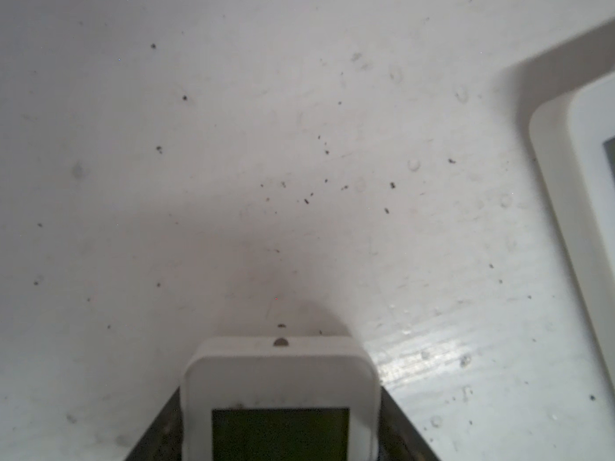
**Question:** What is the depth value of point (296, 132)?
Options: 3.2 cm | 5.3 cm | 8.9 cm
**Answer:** 8.9 cm

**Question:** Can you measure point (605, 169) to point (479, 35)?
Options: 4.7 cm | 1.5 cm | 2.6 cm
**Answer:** 4.7 cm

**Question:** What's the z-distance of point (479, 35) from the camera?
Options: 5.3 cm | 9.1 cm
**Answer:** 9.1 cm

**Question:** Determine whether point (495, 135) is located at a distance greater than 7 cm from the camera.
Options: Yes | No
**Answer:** Yes

